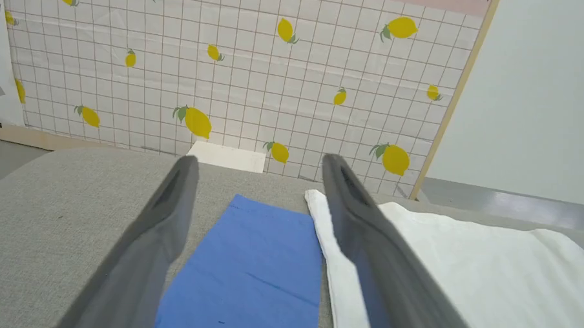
Tell me which of the blue sleeve at (249, 283) and the lemon-patterned wall panel at (234, 64) sits nearer to the lens. the blue sleeve
How far does the blue sleeve at (249, 283) sit from the lemon-patterned wall panel at (234, 64)? Round it. roughly 69 cm
Give me the range from the camera to the spot at (120, 66). Round it. roughly 84 cm
Estimate the distance between the camera and the spot at (525, 100). Round it. roughly 109 cm
Range to the spot at (221, 15)? Round it. roughly 78 cm
How far into the scene is the spot at (14, 180), counting from the camera? Round it. roughly 33 cm
